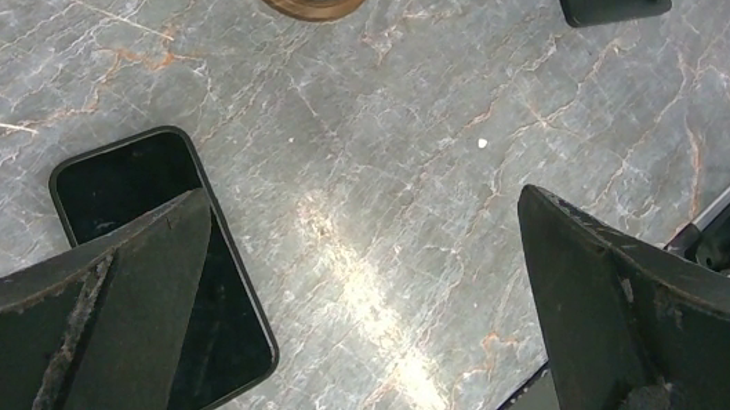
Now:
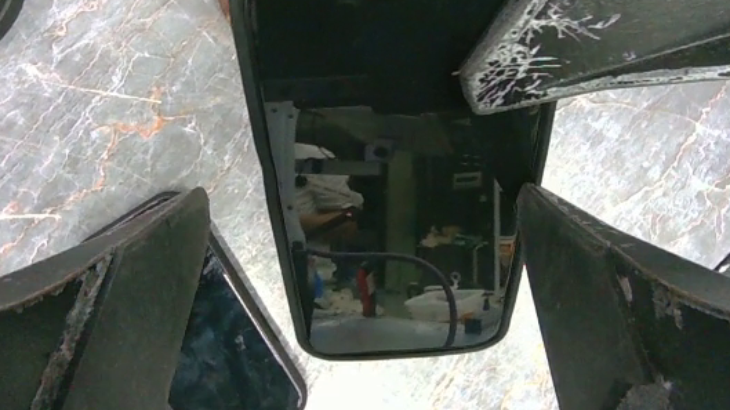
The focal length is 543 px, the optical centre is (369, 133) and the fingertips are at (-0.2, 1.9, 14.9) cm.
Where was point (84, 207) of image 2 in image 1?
[68, 128]
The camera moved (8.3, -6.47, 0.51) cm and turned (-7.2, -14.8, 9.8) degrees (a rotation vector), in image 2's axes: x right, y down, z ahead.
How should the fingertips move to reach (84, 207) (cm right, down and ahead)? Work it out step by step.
Match in image 1: (68, 128)
Lens distortion: small
With the camera's turn undone = (68, 128) rotated by (7.2, 14.8, -9.8) degrees = (228, 99)
Shift in x = 228 − 84 = 144 px
Pixels from centre = 228 − 369 = -141 px
Depth = (focal length × move right − pixels from centre × move ahead) / shift = (543 × 8.3 − (-141) × 0.51) / 144 = (4506.9 − (-71.91)) / 144 = 4578.81 / 144 = 31.8 cm
Right of the camera = (x − centre x) × depth / focal length = (84 − 369) × 31.8 / 543 = -16.7 cm
Down from the camera = (y − centre y) × depth / focal length = (207 − 133) × 31.8 / 543 = 4.3 cm
Offset = (right, down, depth) − fingertips = (-16.7, 4.3, 31.8) − (-0.2, 1.9, 14.9) = (-16.5, 2.4, 16.9) cm
Is that point where the fingertips would close? no
